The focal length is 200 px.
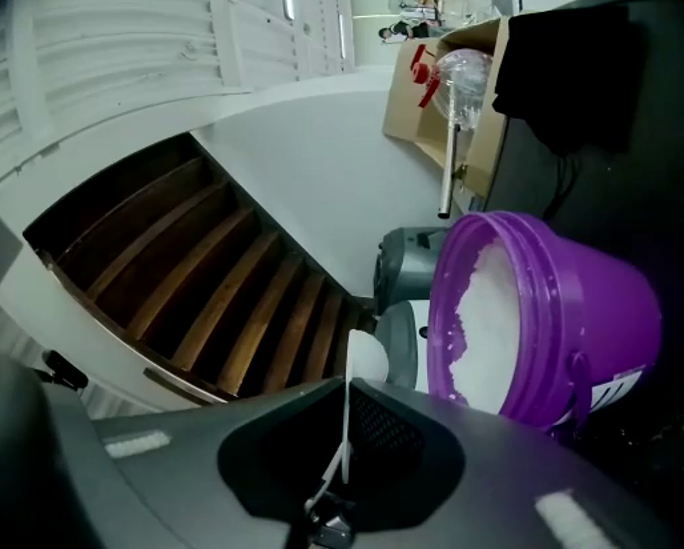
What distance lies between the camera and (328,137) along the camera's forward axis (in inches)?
44.40

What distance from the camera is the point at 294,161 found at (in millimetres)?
1249

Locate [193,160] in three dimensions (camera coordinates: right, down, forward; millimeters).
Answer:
(-1033, -788, 1119)

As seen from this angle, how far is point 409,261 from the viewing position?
3.315 ft

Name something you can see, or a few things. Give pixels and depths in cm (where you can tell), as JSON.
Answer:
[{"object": "purple bucket", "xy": [570, 313]}, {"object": "white spoon", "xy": [365, 356], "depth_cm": 12.2}, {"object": "detergent powder", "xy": [490, 319], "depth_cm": 16.2}]

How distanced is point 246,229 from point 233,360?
2.966 ft

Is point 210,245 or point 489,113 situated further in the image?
point 210,245

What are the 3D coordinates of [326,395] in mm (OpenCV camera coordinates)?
(-8, 59, 90)

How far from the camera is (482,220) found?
121 mm

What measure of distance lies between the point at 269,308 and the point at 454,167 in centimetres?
126.3

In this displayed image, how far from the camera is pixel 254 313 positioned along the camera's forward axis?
1262 mm

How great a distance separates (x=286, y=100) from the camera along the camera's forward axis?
1.01m

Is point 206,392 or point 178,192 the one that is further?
point 178,192

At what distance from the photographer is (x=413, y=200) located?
129.0 centimetres

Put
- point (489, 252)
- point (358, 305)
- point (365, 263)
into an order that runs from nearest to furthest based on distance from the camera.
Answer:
1. point (489, 252)
2. point (365, 263)
3. point (358, 305)

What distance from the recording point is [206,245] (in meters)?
1.11

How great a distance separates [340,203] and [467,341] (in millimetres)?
1349

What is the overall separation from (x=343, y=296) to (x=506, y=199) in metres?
1.70
